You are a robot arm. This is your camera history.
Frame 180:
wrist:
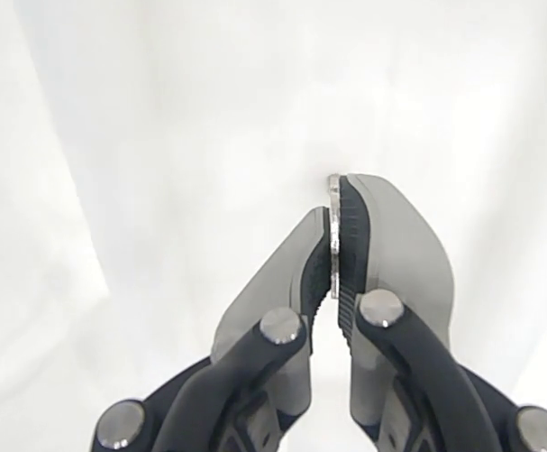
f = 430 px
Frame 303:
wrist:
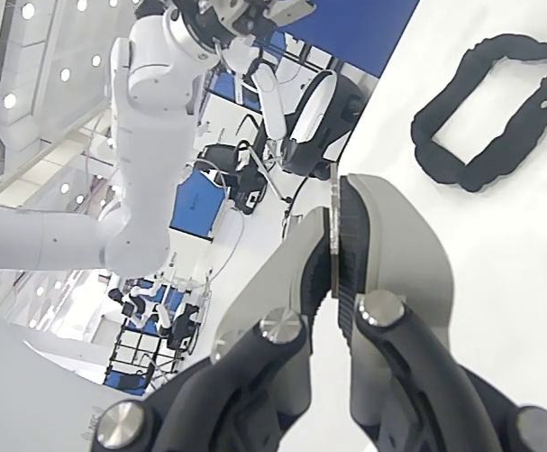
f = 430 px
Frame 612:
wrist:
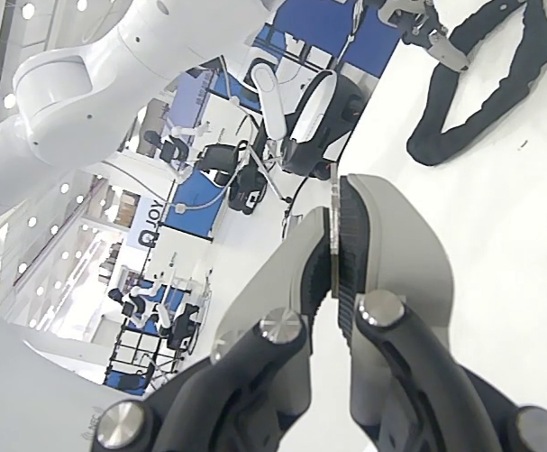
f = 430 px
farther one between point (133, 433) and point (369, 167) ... Point (369, 167).
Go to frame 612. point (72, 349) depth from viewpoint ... 499 cm.
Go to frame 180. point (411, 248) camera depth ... 10 cm.
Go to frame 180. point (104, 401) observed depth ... 25 cm.
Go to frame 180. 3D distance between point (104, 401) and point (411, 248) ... 21 cm.
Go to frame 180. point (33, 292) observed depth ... 23 cm.
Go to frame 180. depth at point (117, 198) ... 23 cm.
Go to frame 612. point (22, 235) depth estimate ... 550 cm.
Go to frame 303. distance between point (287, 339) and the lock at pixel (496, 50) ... 47 cm.
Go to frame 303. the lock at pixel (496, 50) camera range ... 43 cm.
